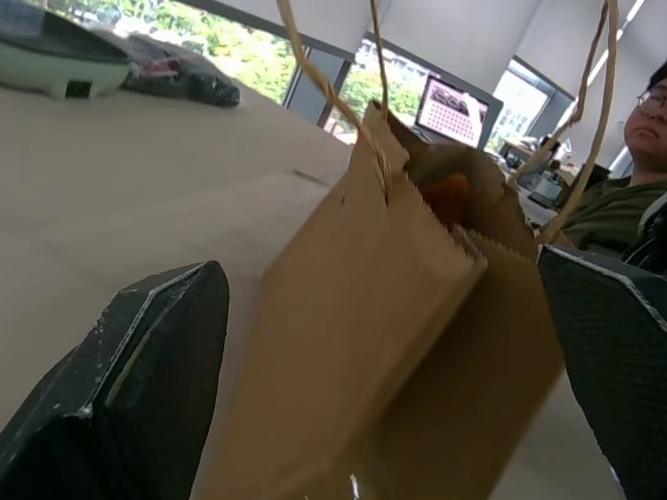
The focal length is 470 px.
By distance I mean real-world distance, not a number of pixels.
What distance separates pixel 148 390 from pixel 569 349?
0.076m

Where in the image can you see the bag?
[368, 347]

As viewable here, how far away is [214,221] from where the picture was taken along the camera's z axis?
0.387m

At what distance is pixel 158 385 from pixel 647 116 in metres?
1.130

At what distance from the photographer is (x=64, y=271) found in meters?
0.260

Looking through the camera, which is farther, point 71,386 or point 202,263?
point 202,263

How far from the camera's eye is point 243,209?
0.428 metres

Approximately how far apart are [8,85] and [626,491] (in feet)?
1.898

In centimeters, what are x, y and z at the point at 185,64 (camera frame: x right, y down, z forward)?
(-21.1, -26.7, 65.4)

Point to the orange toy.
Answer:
(449,196)

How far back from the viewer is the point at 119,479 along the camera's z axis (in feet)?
0.194

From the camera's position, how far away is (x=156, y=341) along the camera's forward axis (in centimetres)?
6.6

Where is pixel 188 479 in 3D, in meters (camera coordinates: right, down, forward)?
(-0.023, 0.037, 0.074)

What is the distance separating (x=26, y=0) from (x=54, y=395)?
2.086 feet

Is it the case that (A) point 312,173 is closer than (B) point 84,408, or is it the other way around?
(B) point 84,408

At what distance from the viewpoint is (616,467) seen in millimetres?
75

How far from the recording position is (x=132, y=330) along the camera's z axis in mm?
66

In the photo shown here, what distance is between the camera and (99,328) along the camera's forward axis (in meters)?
0.067

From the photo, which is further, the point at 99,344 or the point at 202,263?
the point at 202,263
